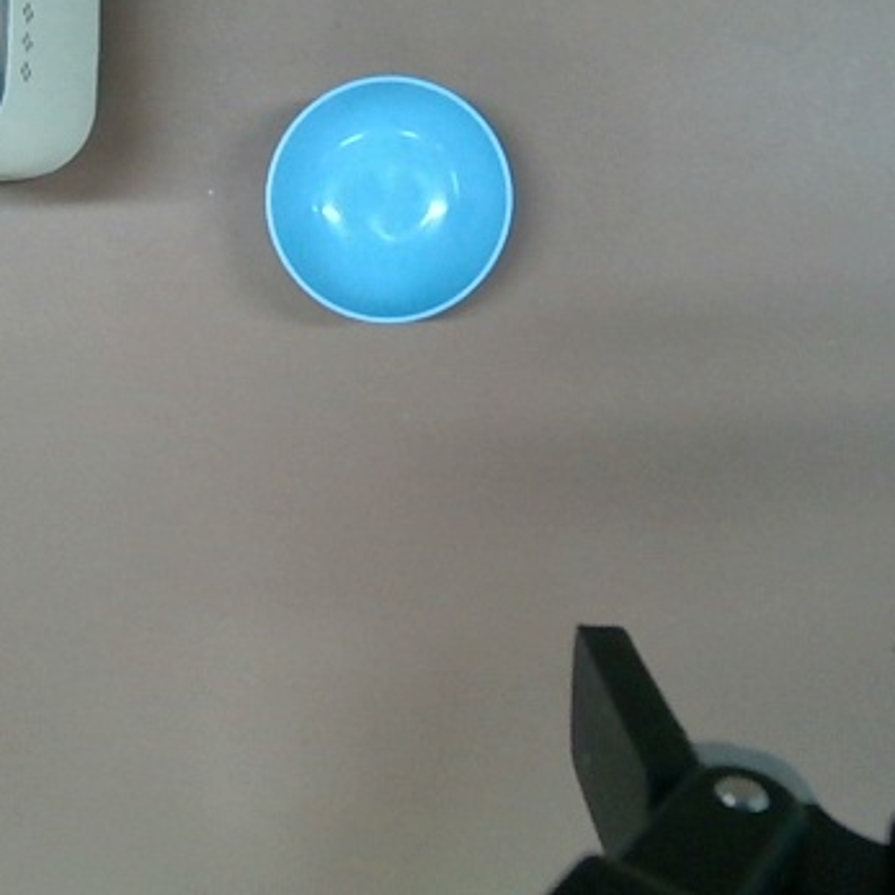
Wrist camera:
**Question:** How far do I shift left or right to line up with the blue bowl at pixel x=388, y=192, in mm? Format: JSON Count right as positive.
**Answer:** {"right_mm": 37}

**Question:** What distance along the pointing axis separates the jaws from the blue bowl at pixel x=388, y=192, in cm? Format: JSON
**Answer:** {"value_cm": 42.4}

